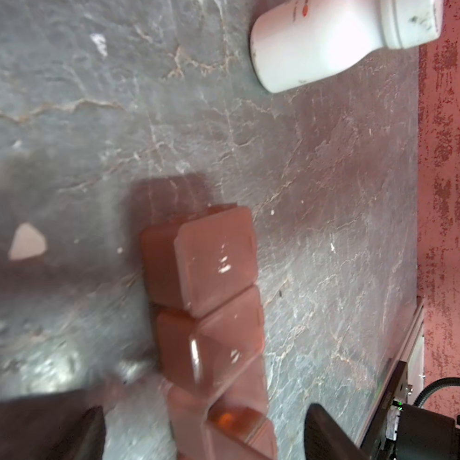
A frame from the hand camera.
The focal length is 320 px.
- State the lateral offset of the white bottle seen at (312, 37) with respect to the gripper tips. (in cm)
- The sideways correction needed to align the end effector with the white bottle seen at (312, 37) is 4.8cm to the right.
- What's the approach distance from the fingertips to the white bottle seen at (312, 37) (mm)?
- For the fingertips to be even with the white bottle seen at (312, 37), the arm must advance 95mm.
